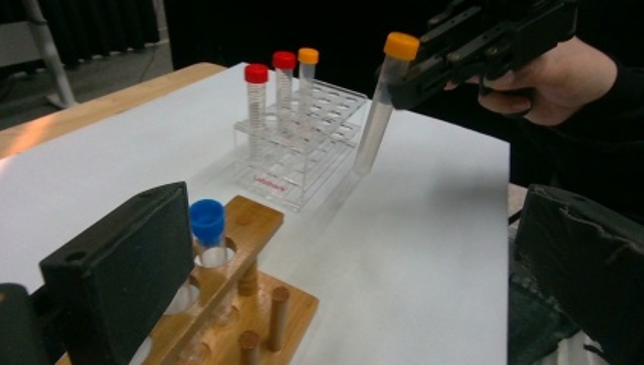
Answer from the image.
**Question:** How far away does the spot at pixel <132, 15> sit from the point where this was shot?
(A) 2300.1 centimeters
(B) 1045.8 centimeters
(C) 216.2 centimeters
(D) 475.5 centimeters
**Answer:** C

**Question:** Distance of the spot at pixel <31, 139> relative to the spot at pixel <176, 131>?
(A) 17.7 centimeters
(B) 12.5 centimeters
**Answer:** A

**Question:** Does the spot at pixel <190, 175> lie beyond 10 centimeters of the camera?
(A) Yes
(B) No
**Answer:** A

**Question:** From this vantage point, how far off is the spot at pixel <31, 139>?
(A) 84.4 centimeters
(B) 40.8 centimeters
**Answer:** B

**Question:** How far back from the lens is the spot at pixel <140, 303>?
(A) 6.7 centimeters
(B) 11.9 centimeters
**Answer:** A

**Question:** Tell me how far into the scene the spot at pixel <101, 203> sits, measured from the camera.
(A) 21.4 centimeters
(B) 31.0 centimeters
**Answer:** B

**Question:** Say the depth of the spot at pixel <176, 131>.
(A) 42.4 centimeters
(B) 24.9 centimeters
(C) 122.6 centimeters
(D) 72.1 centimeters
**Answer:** A

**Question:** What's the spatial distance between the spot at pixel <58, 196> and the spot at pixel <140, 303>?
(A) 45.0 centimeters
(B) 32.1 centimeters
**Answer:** B

